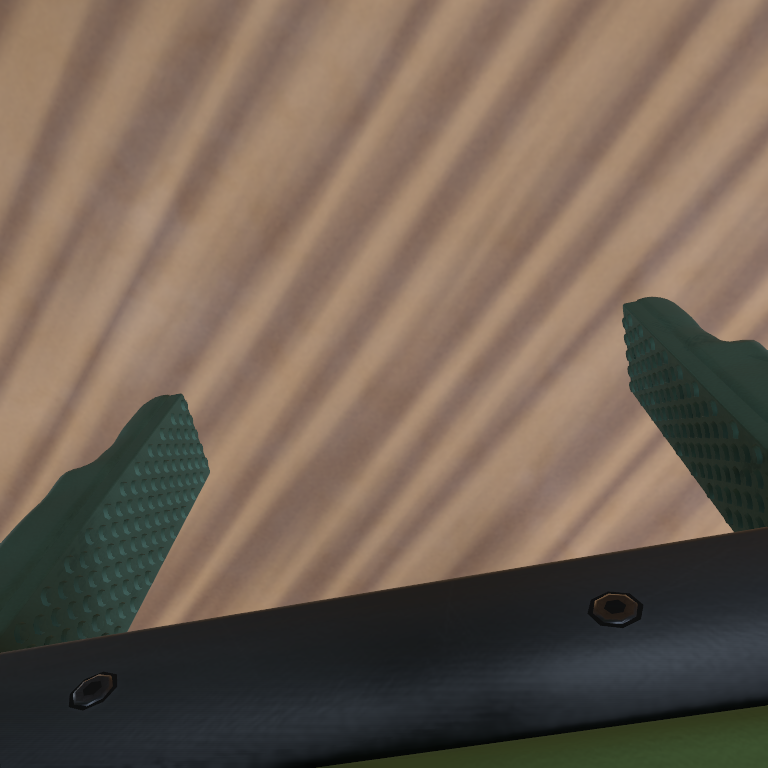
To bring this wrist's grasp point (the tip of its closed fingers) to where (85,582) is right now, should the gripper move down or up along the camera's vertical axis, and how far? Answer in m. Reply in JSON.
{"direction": "down", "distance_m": 0.032}

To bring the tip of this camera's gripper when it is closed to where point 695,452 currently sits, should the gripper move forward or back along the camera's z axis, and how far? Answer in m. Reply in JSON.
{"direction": "back", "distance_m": 0.049}

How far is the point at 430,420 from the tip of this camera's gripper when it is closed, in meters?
0.28

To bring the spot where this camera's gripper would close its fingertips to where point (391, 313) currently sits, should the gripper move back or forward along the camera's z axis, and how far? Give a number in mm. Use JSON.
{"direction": "forward", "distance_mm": 255}

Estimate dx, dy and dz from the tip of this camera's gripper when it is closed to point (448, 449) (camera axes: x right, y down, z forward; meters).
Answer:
(0.037, 0.040, 0.289)

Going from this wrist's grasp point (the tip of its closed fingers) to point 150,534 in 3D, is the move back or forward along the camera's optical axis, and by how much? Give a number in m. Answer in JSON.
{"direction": "back", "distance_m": 0.031}

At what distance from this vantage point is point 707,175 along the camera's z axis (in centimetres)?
40.5

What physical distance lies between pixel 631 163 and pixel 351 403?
216mm

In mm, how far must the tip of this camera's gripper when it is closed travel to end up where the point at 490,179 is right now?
259

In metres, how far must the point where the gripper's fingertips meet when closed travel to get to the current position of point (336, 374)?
0.27

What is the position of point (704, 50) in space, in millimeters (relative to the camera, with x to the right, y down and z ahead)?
(168, -174, 382)

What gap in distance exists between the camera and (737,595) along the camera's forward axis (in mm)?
64

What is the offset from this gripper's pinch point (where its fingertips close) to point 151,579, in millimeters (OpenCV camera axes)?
(-53, 38, -36)

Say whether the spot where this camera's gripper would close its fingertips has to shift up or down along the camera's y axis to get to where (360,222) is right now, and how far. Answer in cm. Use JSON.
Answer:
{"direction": "up", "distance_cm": 9.5}

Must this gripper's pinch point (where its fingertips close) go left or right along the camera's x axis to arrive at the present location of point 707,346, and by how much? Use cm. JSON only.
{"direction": "right", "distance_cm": 5.6}

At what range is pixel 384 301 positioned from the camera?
1.439 feet

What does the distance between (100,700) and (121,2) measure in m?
0.40

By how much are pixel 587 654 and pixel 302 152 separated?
38.3cm

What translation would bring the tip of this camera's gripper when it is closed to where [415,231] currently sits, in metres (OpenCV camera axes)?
(0.013, -0.090, 0.237)

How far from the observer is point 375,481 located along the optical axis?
0.48 meters
